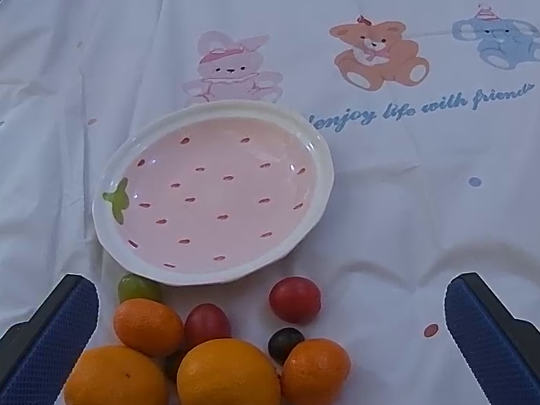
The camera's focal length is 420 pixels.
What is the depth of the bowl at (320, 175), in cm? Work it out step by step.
True size ≈ 20.0 cm
Opposite edges: (100, 242), (326, 143)
Apparent size = √((326 - 100)² + (242 - 143)²) = 247 px
Depth = focal length × true size / apparent size = 420 × 20.0 / 247 = 34.0 cm
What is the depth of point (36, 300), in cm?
27.8
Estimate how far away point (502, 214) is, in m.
0.285
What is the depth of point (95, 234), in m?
0.318
